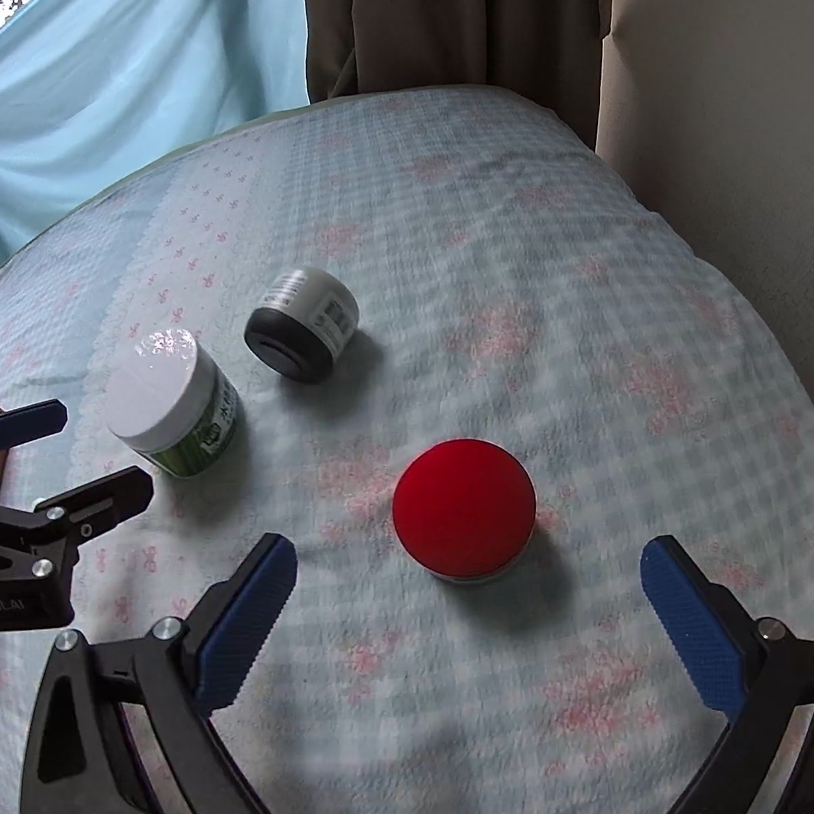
Q: check: width of the red-lidded silver tin at pixel (463,509) < 3.7 cm? Yes or no?
A: no
